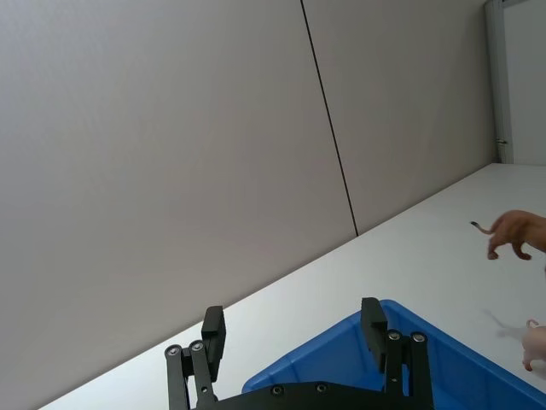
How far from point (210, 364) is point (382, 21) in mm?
644

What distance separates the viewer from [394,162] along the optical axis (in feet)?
2.202

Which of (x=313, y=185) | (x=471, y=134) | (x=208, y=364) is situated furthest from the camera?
(x=471, y=134)

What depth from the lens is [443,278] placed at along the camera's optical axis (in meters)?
0.465

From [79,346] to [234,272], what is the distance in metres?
0.234

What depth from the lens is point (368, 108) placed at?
62.1 centimetres

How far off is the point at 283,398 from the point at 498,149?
892 millimetres

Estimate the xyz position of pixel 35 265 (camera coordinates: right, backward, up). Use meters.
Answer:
(-0.301, -0.419, -0.082)

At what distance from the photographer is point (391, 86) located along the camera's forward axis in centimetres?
63.6

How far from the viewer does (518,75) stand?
2.281 feet

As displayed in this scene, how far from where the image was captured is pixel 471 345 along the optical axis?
1.145 ft

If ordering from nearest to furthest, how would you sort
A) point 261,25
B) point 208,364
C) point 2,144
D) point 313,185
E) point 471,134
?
point 208,364, point 2,144, point 261,25, point 313,185, point 471,134

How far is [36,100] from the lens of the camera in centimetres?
39.8

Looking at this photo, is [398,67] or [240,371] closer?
[240,371]

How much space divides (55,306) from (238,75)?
0.405 metres

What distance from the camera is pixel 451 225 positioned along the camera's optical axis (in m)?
0.596

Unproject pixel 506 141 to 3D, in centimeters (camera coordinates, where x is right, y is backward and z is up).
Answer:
(53.9, -77.4, 13.6)

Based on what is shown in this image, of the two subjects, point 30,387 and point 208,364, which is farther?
point 30,387

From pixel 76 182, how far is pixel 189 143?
0.156 metres

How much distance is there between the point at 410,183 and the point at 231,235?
0.402m

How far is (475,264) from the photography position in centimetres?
47.4

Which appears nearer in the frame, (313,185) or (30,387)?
(30,387)

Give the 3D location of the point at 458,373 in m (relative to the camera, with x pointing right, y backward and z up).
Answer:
(0.151, -0.273, -0.142)
